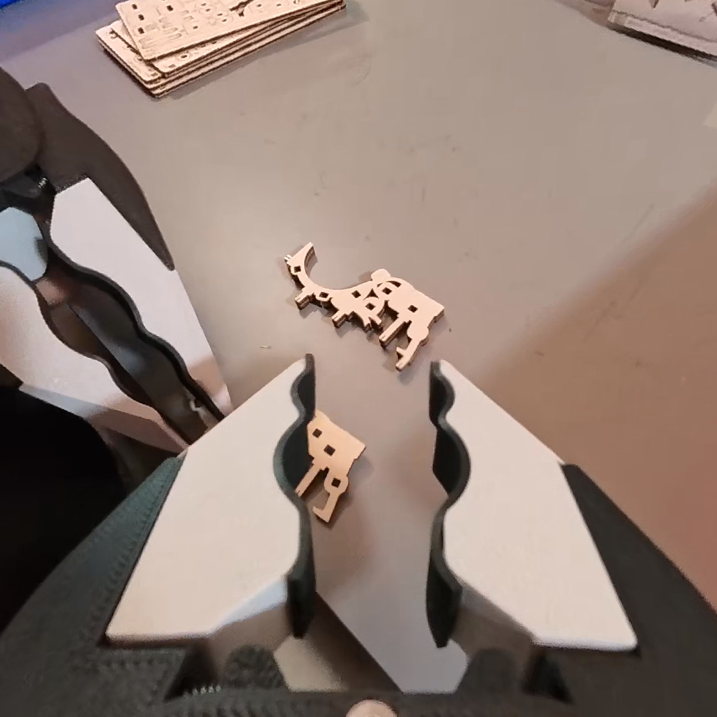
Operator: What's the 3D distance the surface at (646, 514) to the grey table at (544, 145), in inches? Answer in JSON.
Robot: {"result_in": 8.5}
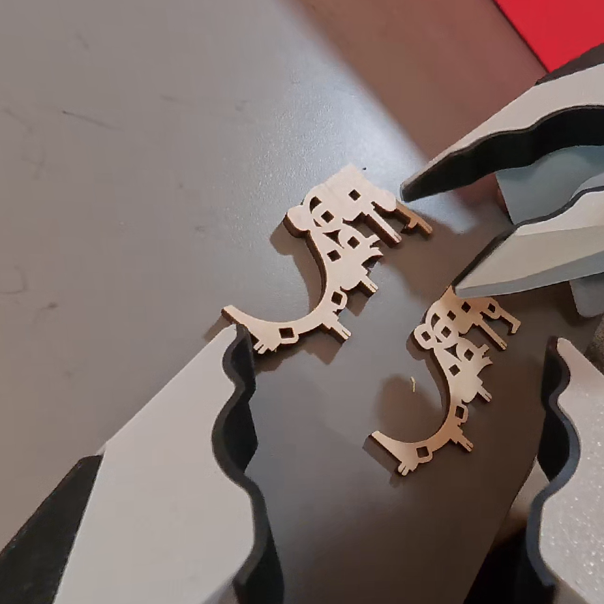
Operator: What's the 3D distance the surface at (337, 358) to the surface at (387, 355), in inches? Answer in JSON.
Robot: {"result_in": 0.7}
